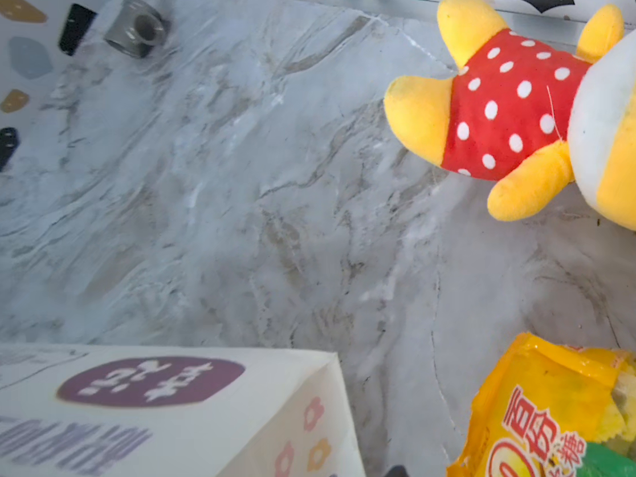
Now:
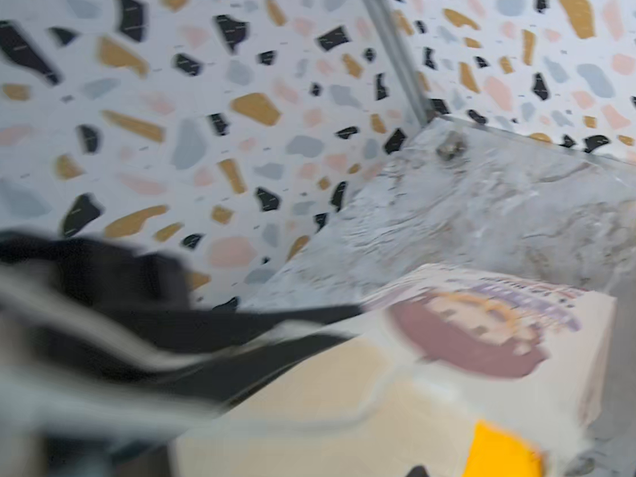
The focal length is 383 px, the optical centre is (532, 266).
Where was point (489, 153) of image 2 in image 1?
[207, 29]
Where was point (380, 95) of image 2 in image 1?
out of view
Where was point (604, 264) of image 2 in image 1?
[389, 229]
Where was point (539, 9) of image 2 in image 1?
out of view
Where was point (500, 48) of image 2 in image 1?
out of view
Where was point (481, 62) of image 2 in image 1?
out of view
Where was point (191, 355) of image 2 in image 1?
out of view
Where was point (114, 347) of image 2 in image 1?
out of view
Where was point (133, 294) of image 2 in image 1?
out of view
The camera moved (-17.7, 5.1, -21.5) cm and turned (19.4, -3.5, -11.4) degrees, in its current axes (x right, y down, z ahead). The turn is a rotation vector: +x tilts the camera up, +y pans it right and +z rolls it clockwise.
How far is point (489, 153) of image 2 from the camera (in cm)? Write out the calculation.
Match in image 1: (207, 29)
Lens distortion: small, but non-square pixels can throw off triangulation
Estimated depth ≈ 65.6 cm
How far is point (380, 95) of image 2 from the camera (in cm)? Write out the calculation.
Match in image 1: out of view, so can't triangulate
Estimated depth ≈ 71.3 cm
